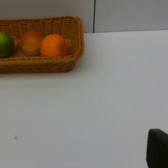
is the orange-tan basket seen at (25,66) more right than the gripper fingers no
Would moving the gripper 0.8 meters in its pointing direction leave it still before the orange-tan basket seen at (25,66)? no
